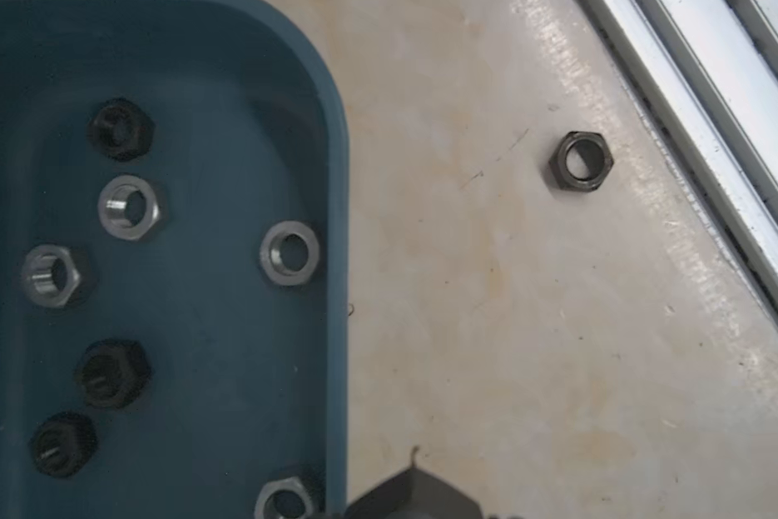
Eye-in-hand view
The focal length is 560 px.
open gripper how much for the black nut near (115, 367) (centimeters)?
around 3 centimetres

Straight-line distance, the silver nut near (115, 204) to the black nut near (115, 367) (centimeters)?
around 6 centimetres

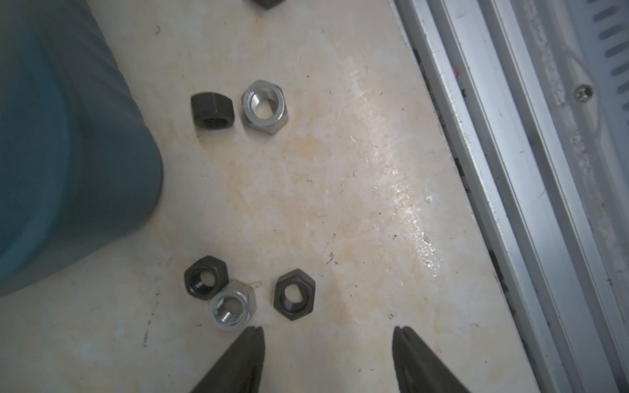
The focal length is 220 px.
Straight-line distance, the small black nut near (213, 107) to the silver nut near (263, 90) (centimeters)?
around 3 centimetres

